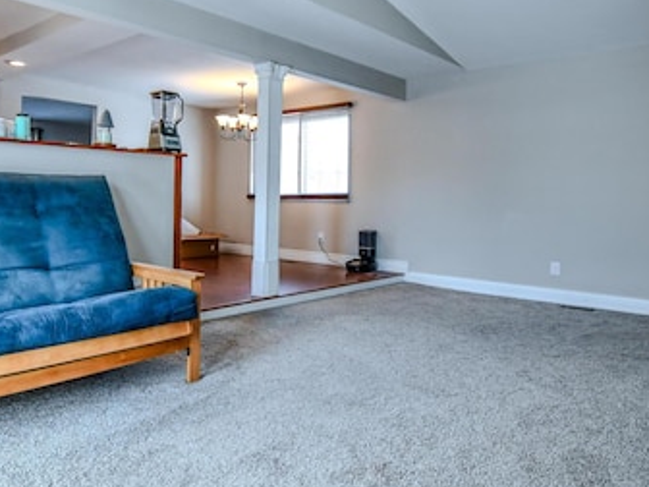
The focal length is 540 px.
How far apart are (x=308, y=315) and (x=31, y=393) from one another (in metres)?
2.20

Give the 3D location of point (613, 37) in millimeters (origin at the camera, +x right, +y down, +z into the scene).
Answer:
(2488, -1797, 4609)

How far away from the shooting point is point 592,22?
4.41 meters

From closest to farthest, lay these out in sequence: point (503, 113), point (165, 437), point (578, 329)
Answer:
point (165, 437), point (578, 329), point (503, 113)

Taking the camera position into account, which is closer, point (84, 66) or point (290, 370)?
point (290, 370)

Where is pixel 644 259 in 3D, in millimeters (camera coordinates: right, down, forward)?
(2729, 113, 4798)

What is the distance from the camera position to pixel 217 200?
8.32 meters

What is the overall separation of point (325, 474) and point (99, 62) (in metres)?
5.11

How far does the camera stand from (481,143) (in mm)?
5605

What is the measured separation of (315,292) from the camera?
5092 mm

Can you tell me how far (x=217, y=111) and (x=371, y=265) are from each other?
3.69 metres

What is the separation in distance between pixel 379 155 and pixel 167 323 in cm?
428

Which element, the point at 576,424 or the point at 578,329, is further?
the point at 578,329

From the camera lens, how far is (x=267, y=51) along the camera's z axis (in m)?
4.40

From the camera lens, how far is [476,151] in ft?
18.5

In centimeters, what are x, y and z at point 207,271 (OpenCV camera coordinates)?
(-139, 30, 628)

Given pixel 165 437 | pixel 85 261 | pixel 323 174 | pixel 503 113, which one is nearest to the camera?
pixel 165 437

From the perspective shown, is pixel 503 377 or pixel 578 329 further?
pixel 578 329

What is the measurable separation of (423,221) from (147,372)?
12.7 ft

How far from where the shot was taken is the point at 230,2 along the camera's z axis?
3.59m

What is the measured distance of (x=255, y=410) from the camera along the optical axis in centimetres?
251

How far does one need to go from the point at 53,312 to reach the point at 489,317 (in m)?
3.36

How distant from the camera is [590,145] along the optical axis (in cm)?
498
